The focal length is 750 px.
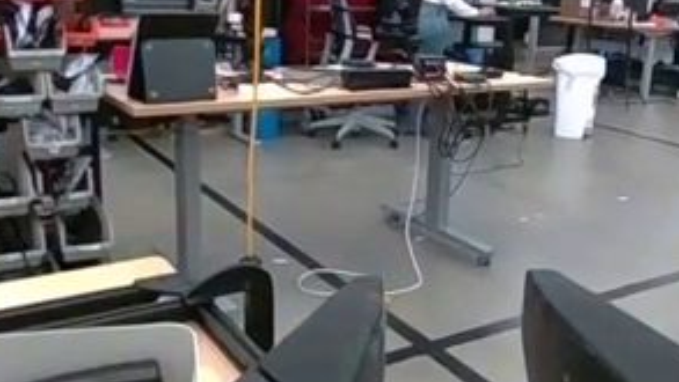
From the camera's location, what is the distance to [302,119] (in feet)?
17.525

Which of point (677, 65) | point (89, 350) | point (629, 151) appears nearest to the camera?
point (89, 350)

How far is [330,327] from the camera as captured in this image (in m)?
0.085

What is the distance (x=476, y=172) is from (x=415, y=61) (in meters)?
1.631

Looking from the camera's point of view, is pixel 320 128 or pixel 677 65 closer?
pixel 320 128

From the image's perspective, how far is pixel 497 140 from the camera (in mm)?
5252

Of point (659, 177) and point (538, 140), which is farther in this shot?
point (538, 140)

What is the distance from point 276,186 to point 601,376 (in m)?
4.146

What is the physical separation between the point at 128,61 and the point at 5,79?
424 mm

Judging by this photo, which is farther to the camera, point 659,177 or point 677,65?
point 677,65

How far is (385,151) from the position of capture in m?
4.975

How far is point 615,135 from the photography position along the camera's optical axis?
17.696 feet

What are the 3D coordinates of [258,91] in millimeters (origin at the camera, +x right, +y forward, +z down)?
(-254, 2392, -318)

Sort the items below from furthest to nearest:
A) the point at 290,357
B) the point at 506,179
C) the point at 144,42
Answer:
the point at 506,179, the point at 144,42, the point at 290,357

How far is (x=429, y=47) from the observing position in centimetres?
349.7

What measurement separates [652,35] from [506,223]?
2.891 metres

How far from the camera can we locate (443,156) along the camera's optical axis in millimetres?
3255

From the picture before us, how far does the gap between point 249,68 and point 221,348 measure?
7.333 ft

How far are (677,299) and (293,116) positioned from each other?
3.098 meters

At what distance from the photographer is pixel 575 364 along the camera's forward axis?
82mm

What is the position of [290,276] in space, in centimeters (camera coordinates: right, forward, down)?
(-19.1, 303.2, 34.2)

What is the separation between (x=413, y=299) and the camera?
2860 millimetres

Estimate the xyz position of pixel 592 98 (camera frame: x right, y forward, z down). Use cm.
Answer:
(179.9, 521.9, -66.0)
